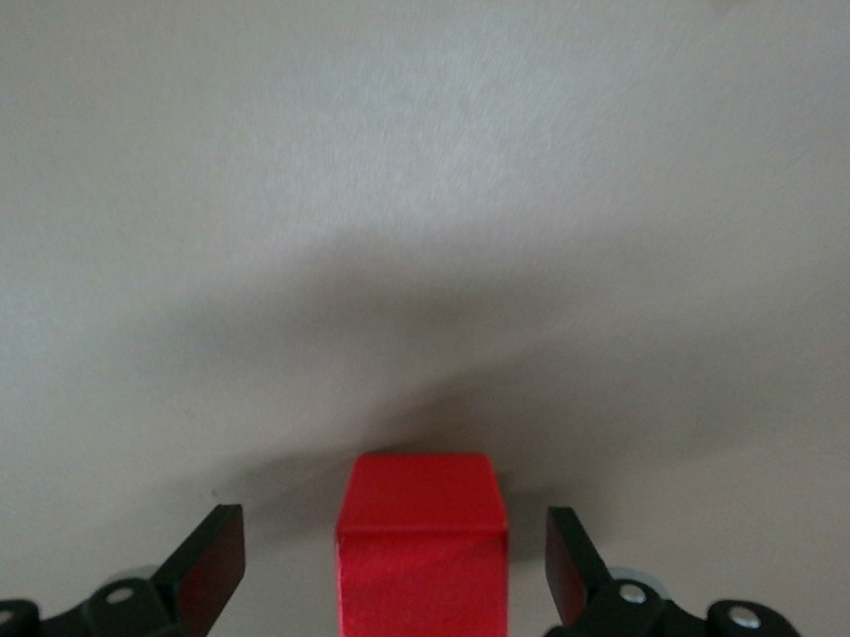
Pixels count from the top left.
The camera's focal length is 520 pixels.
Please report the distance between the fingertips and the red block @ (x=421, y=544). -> roughly 29 mm
